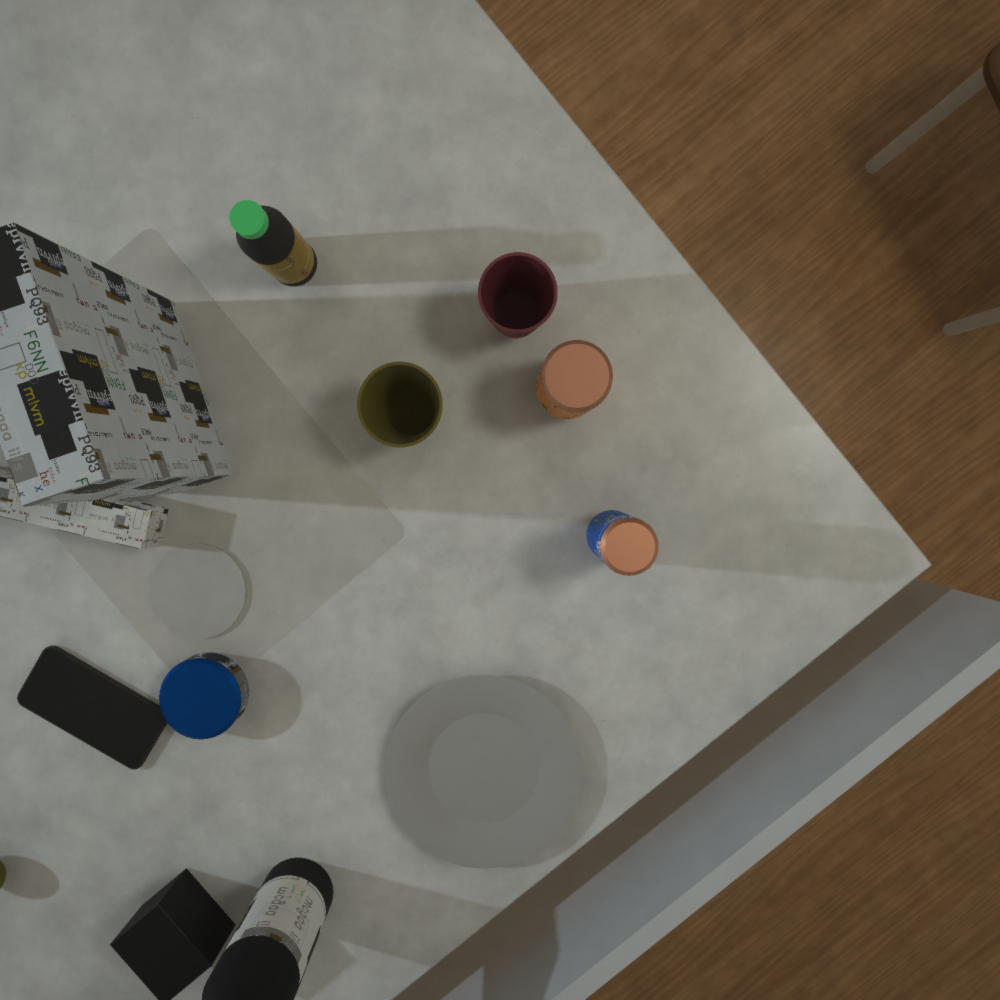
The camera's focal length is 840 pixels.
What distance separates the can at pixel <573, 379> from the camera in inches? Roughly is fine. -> 30
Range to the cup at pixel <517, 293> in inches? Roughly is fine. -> 34
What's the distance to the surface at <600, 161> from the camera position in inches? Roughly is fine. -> 34
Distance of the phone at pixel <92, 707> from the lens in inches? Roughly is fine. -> 35
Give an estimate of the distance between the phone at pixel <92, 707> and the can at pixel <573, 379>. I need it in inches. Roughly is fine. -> 24
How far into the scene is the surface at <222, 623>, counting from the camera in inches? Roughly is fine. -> 35
